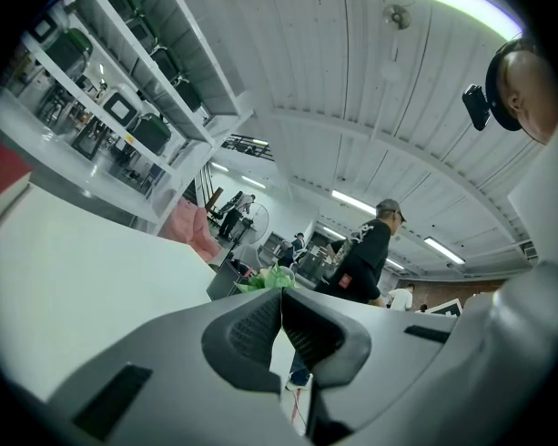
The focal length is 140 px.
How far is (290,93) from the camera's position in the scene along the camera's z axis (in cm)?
161.3

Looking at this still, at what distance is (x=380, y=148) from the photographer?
1.633 metres

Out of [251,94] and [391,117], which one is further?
[251,94]

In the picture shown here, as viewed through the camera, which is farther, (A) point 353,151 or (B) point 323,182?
(B) point 323,182

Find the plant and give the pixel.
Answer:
[264,279]

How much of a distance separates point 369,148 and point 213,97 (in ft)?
6.755

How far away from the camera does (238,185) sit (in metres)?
5.272

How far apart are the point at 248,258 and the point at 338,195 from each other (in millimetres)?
2122

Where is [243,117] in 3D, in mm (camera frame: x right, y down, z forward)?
(-367, -1081, 1188)

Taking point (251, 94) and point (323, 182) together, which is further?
point (323, 182)

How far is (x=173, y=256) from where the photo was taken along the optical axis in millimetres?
421

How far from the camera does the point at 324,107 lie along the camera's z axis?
158.8cm

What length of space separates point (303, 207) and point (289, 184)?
0.918 metres

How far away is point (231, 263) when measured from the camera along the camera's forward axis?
383mm

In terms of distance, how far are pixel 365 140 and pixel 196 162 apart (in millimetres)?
2179

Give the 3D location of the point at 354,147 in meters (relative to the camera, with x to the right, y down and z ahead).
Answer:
(1.240, -1.230, 1.925)

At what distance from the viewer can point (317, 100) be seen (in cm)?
153.6

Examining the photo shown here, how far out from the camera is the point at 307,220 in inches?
170.15
